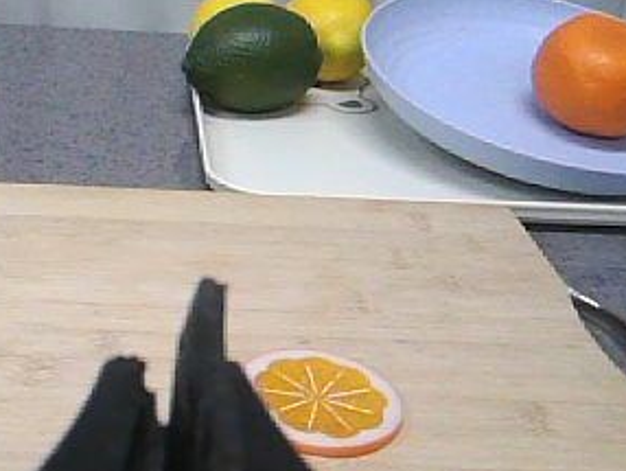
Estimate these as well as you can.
the surface at (469, 29) camera distance (inches): 30.1
dist the surface at (342, 121) to the surface at (101, 7) (inches): 9.6
depth at the surface at (246, 334) (inches): 16.5
measured depth of the surface at (283, 167) (inches): 24.1
viewer distance to the surface at (342, 121) (inches): 27.0
the surface at (441, 242)–the surface at (283, 167) distance (inches): 5.1
the surface at (246, 334) to the surface at (106, 20) straight line (inches): 18.4
